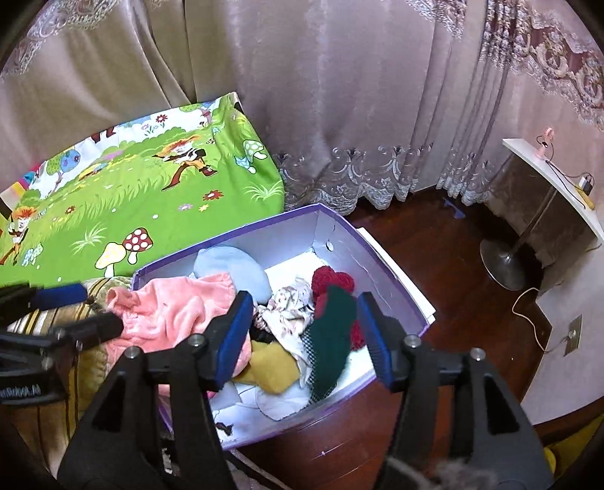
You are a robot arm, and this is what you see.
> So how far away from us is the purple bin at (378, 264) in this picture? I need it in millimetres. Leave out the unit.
298
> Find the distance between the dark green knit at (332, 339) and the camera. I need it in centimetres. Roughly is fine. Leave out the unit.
26
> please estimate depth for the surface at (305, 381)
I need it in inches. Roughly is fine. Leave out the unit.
9
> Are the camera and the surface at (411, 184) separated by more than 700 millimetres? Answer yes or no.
yes
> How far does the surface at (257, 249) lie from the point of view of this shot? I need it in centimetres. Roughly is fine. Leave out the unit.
36
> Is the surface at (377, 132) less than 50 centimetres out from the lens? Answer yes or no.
no
